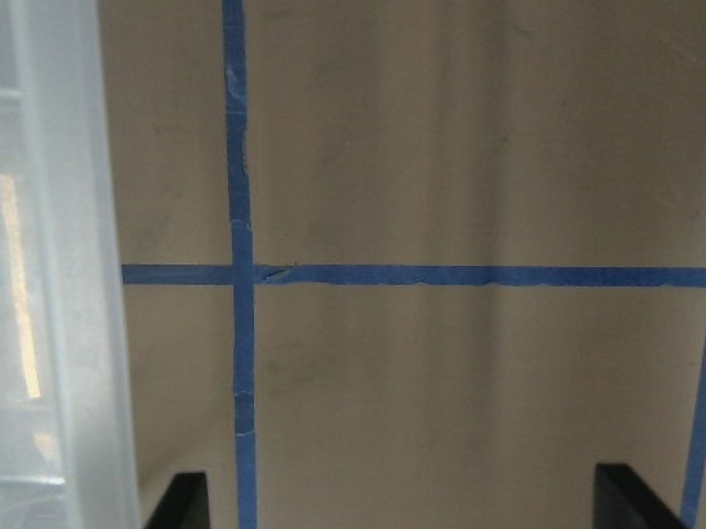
**Need depth of the spot at [393, 218] from the camera.
A) 48.7 centimeters B) 30.2 centimeters**
B

**how about the spot at [268, 216], is it farther than 20 centimeters from the camera
A) Yes B) No**
A

**If I drew a straight line from the spot at [680, 293] to the spot at [393, 218], how long would it be?
A) 50.2 centimeters B) 27.2 centimeters C) 14.7 centimeters**
C

**Compute the norm of the vector from the spot at [544, 348] to the spot at [322, 477].
A) 24.7 centimeters B) 87.2 centimeters C) 13.2 centimeters D) 46.4 centimeters**
C

**Straight-line distance, the spot at [268, 216] to the spot at [408, 281]?
A) 7.5 centimeters B) 13.9 centimeters C) 25.9 centimeters**
A

**Say the depth of the spot at [408, 281].
A) 30.9 centimeters B) 65.9 centimeters C) 45.1 centimeters**
A

**Less than 40 centimeters between the lens and the spot at [322, 477]?
A) No B) Yes**
B

**What distance separates the spot at [544, 348] from the camera?
A) 10.0 centimeters B) 5.6 centimeters C) 31.9 centimeters D) 17.8 centimeters**
C

